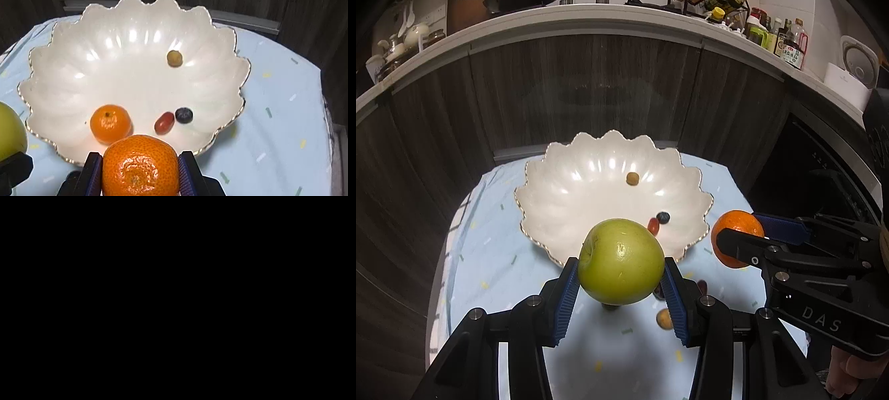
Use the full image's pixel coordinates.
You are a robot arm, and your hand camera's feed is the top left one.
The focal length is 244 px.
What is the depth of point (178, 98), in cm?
32.2
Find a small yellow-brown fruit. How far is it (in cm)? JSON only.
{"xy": [174, 58], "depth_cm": 34.6}
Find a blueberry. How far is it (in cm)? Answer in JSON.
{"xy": [183, 114], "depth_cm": 28.9}
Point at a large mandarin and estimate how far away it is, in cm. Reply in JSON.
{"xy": [139, 177], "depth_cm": 10.5}
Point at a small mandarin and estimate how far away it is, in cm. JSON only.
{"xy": [110, 123], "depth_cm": 26.8}
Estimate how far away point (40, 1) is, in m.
0.663
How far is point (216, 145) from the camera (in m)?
0.278
